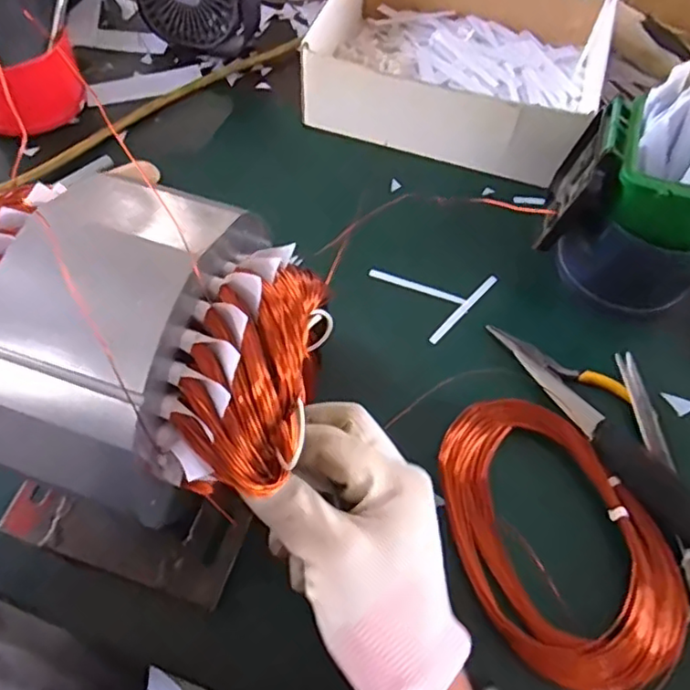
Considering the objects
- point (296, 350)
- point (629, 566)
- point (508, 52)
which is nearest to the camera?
point (296, 350)

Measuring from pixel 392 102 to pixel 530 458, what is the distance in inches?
12.54

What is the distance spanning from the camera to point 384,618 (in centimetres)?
24.7

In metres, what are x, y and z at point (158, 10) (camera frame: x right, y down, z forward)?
(-0.184, -0.330, 0.591)

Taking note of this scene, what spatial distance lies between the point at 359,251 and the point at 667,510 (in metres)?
0.278

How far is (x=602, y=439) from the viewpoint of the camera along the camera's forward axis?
402 millimetres

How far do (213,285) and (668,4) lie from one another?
2.115ft

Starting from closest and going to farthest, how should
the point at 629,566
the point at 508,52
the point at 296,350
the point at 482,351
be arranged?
the point at 296,350
the point at 629,566
the point at 482,351
the point at 508,52

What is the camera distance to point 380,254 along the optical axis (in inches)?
19.31

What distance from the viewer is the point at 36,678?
479 mm

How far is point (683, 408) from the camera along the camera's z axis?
1.417 ft

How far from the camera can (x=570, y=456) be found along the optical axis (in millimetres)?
400

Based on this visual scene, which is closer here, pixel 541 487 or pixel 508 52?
pixel 541 487

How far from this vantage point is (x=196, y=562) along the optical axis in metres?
0.338

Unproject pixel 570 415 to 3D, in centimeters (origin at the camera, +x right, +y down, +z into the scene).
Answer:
(15.2, 4.7, 41.3)

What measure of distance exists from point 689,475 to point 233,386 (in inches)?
12.86

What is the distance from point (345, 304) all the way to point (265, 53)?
1.036 feet

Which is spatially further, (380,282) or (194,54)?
(194,54)

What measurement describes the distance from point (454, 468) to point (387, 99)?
0.320 metres

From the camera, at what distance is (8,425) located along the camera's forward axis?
24.7cm

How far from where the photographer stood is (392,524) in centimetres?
26.2

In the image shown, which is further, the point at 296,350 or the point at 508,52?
the point at 508,52

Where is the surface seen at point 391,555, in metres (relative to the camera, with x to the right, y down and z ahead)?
(0.019, 0.087, 0.254)
